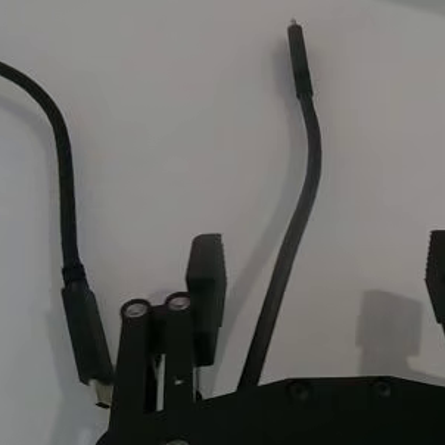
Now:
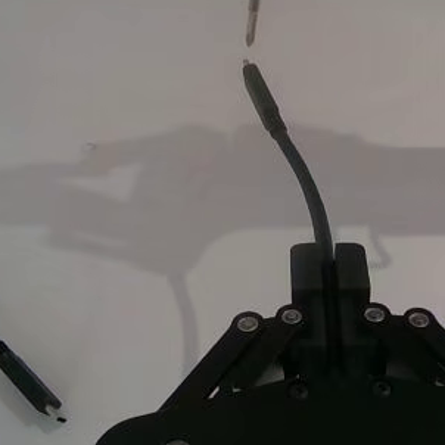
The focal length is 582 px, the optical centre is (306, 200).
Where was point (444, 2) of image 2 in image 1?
out of view
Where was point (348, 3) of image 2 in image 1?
out of view
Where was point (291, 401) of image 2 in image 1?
on the gripper
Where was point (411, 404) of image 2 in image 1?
on the gripper
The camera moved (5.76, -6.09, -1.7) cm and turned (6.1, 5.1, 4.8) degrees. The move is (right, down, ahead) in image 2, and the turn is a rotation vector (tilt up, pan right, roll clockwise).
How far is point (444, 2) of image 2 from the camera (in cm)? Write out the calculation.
Match in image 1: out of view, so can't triangulate
Depth ≈ 45.0 cm
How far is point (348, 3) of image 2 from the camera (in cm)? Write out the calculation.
Match in image 1: out of view, so can't triangulate
Depth ≈ 44.4 cm
